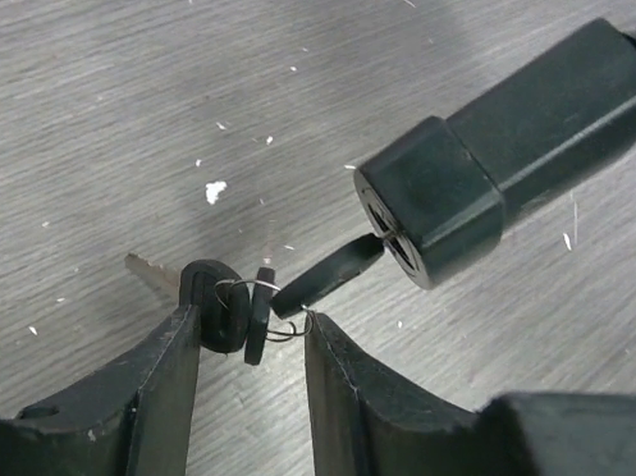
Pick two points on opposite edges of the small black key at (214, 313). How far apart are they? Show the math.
Actual size ~ 2.8 cm
Edge pixels: (214, 260), (214, 351)
Apparent size = 351 - 260 = 91 px
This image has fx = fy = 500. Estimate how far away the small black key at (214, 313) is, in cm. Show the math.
Distance = focal length * actual size / apparent size = 500 * 2.8 / 91 = 15.4 cm
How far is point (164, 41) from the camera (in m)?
0.200
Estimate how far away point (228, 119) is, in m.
0.204
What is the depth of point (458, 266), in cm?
9.2
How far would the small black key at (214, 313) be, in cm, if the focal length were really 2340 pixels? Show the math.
Distance = focal length * actual size / apparent size = 2340 * 2.8 / 91 = 72.0 cm
